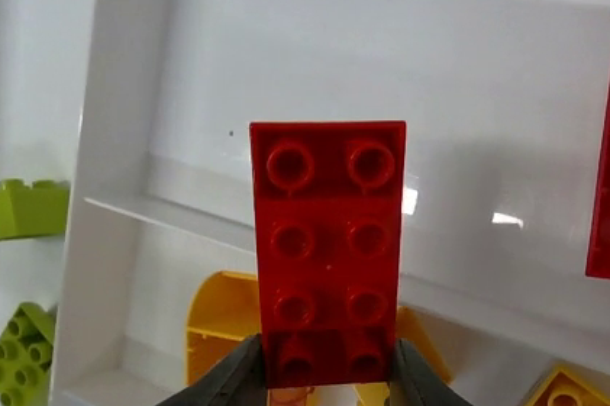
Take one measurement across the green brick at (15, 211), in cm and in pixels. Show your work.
Real size: about 2.4 cm
Endpoints: (13, 181), (18, 238)
Size in pixels = sqrt((18 - 13)^2 + (238 - 181)^2) = 57 px
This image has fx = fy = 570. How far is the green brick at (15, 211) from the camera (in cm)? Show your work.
Distance from the camera = focal length * real size / size in pixels = 570 * 2.4 / 57 = 24.0 cm
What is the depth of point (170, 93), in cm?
22.5
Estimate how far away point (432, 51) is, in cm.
18.4
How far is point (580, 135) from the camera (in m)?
0.17
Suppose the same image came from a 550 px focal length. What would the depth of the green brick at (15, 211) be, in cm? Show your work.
Distance from the camera = focal length * real size / size in pixels = 550 * 2.4 / 57 = 23.2 cm
